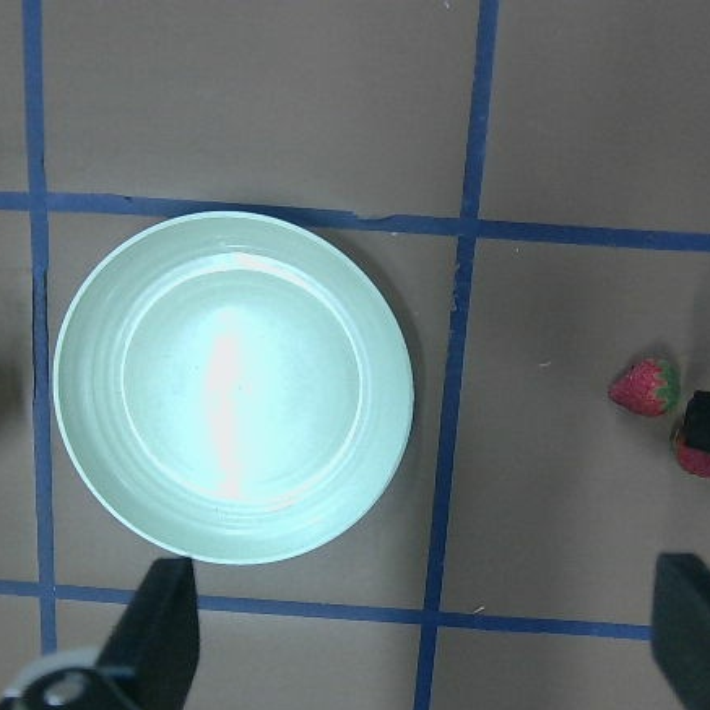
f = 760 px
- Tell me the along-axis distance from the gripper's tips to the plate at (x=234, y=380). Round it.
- 28cm.
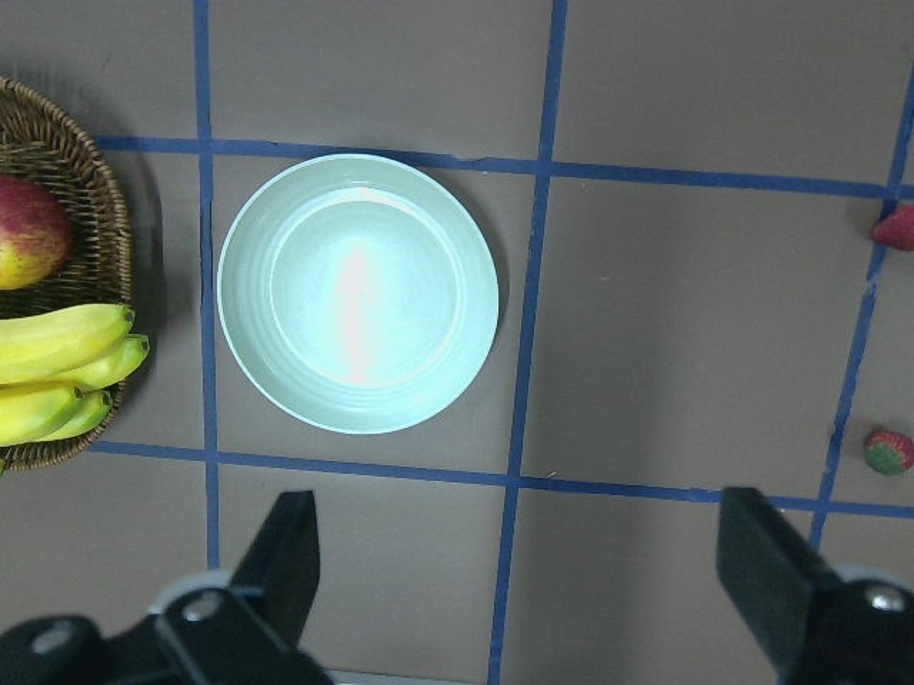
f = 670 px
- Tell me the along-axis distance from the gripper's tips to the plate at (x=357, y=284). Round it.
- 33cm.
